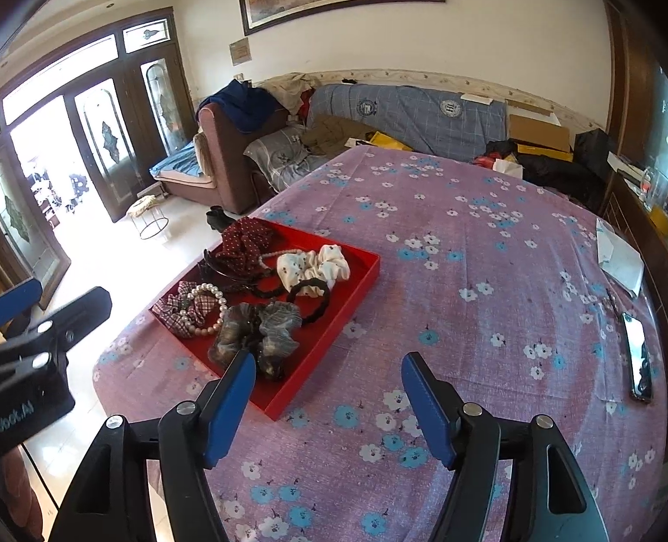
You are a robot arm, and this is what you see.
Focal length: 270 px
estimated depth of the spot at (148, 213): 2194 mm.
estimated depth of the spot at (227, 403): 77 mm.
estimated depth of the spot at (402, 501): 163 mm.
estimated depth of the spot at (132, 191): 2644 mm.
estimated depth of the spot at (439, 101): 1328 mm.
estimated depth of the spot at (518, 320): 290 mm.
